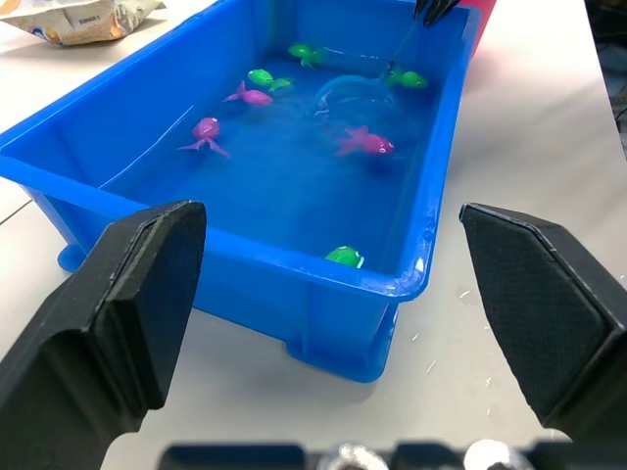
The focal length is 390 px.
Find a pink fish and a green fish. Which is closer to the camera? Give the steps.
Pink fish: at (373, 144), depth ≈ 27.2 cm
Green fish: at (345, 255), depth ≈ 20.0 cm
Comparison: 20.0 < 27.2
Closer to the camera: green fish
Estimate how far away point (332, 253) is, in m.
0.21
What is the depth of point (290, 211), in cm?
23.3
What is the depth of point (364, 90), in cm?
31.8
